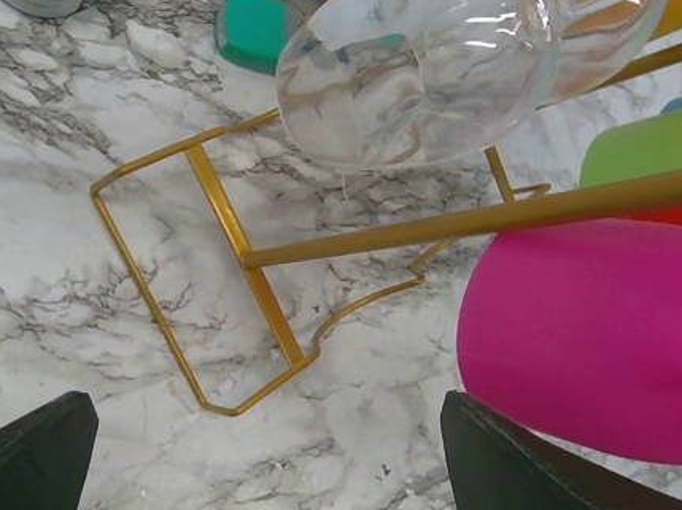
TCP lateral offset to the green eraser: Left: 2.1 cm.
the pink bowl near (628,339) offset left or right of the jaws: Right: 10.5 cm.
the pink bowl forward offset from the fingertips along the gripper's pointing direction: 3.3 cm.
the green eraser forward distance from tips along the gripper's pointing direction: 32.9 cm.
